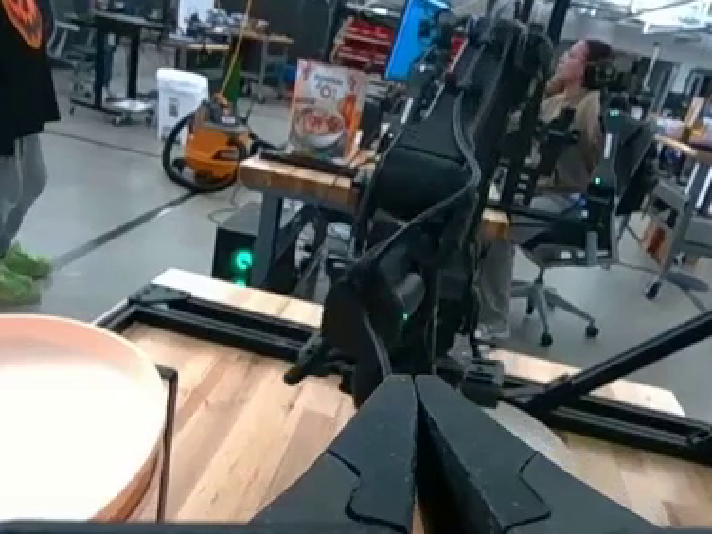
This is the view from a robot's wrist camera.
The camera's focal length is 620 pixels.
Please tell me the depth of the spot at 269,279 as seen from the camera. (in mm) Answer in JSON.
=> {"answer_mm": 2139}
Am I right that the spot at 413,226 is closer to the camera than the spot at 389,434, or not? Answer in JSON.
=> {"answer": false}
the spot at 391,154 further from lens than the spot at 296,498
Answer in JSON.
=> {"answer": true}
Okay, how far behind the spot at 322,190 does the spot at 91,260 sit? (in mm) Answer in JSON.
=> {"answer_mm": 1342}
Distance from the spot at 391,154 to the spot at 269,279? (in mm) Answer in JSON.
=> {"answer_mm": 1695}
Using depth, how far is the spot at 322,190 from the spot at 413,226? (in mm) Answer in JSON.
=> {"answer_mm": 1354}
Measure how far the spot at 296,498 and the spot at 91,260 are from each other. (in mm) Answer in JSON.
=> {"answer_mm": 3349}
